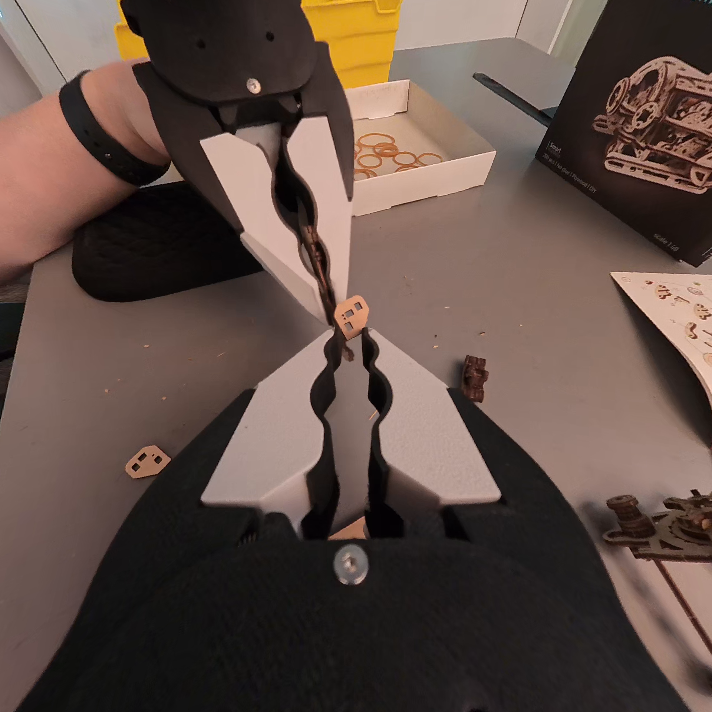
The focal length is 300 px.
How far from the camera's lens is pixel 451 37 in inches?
92.17

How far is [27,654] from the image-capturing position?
5.17 inches

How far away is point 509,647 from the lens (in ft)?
0.136

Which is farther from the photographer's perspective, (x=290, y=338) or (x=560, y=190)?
(x=560, y=190)

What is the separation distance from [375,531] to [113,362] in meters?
0.203

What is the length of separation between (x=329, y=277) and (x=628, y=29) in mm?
329

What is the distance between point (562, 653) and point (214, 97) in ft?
0.649

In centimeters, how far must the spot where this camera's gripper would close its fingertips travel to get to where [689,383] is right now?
23.7

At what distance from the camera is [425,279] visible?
250mm

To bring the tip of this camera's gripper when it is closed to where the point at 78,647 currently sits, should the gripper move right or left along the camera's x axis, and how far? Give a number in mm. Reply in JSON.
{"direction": "left", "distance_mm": 40}

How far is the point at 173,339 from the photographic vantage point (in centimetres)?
21.5

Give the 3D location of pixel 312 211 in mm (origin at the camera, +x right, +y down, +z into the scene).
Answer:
(-23, -76, 156)

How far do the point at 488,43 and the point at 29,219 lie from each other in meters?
0.752

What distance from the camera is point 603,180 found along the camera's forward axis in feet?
0.964

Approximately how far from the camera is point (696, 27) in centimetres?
20.9

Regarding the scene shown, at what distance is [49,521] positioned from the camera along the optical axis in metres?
0.157

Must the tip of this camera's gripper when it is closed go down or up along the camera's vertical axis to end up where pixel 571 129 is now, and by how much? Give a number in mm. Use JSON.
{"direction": "up", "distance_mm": 217}

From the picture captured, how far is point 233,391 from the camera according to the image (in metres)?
0.196

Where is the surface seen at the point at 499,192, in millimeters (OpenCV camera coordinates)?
(151, -172, 314)

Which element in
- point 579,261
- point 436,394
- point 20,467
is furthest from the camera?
point 579,261

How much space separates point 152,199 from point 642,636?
0.432 meters

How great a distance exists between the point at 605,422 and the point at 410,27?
318.5 cm

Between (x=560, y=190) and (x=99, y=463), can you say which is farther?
(x=560, y=190)

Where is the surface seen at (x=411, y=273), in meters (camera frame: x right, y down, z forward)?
(0.047, -0.070, 0.254)

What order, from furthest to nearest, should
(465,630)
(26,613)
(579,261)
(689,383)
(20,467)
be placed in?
(579,261)
(689,383)
(20,467)
(26,613)
(465,630)

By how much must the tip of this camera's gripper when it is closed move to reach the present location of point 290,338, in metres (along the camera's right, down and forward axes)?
(-0.046, 0.000, 0.065)

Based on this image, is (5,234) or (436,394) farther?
(5,234)
